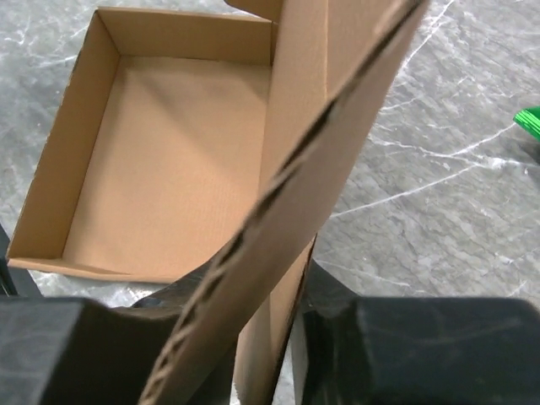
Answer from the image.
In 3D, how far are the fingertips from the box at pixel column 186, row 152? A rough figure will do. Write numbers in words.
nine inches

